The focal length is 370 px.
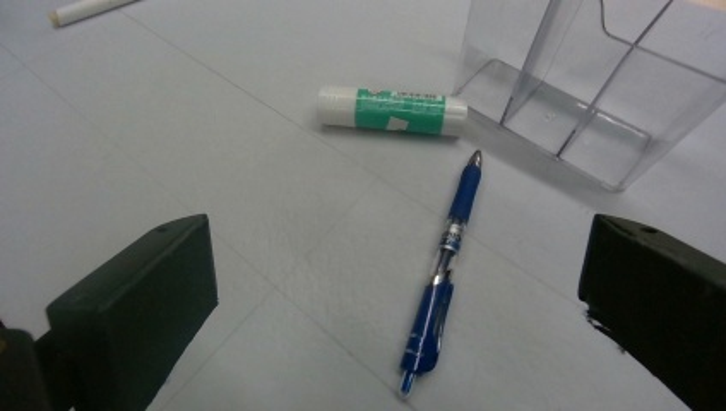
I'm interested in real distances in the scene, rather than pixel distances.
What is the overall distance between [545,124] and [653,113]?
7.3 centimetres

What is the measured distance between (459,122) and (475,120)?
0.031m

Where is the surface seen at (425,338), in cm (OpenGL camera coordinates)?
(3.1, -6.5, -18.1)

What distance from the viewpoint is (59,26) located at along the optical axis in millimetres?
334

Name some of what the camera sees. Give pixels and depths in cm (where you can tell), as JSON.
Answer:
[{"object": "blue ballpoint pen", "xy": [440, 285], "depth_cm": 19.2}, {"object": "clear plastic divided organiser", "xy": [591, 84]}, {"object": "green-labelled glue stick", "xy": [392, 110], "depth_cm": 23.8}]

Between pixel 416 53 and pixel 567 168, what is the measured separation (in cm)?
14.4

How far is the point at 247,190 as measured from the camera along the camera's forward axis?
23.9 centimetres

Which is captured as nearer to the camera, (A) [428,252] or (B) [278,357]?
(B) [278,357]

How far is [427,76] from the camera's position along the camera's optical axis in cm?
28.3

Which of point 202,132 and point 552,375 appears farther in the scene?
point 202,132

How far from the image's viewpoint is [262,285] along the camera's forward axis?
208mm

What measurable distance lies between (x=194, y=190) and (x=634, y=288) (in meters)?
0.234

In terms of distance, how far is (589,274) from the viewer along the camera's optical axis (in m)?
0.089

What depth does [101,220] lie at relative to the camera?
234 millimetres

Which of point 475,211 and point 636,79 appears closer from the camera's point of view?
point 636,79

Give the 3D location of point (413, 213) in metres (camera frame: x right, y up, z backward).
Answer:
(0.031, -0.005, -0.226)

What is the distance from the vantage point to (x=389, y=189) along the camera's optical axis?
0.770 feet

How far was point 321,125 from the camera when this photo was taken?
263mm
